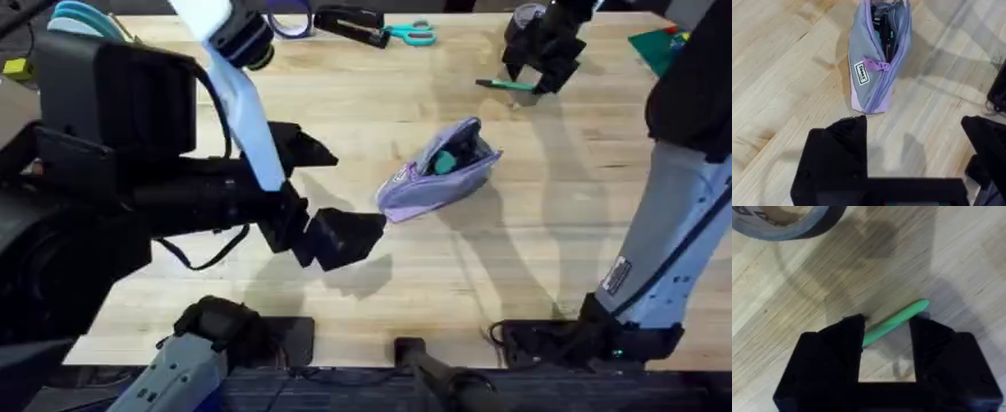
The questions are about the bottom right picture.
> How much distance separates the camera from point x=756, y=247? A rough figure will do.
19 centimeters
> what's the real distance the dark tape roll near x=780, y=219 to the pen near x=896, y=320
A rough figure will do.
14 centimeters
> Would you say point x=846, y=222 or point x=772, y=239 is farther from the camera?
point x=846, y=222
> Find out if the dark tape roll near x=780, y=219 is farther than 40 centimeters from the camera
no
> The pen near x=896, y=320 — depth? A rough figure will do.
20 centimeters
